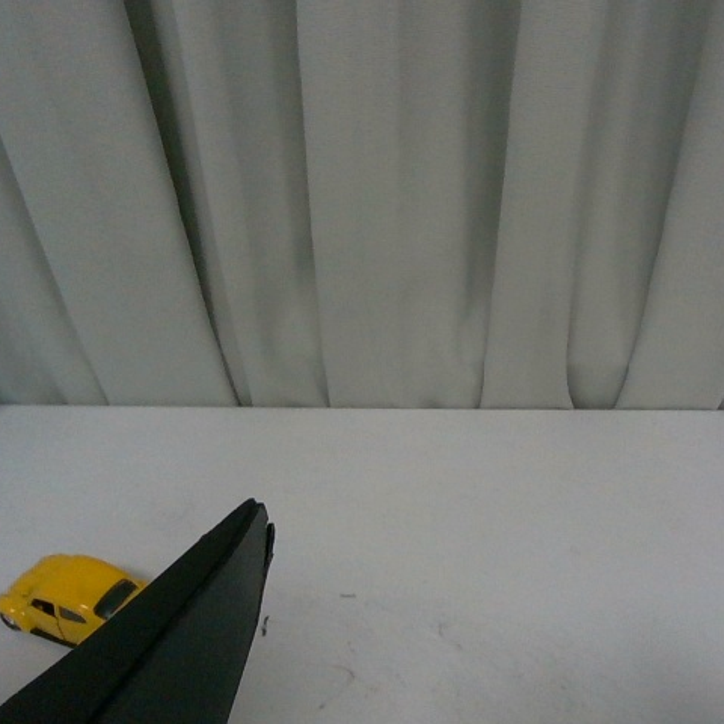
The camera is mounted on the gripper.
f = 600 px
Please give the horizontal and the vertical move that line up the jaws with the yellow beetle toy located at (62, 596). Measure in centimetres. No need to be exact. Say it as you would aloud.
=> left by twenty-three centimetres; down by twenty-three centimetres
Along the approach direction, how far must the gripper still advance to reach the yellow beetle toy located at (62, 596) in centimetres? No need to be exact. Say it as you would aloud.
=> sixteen centimetres
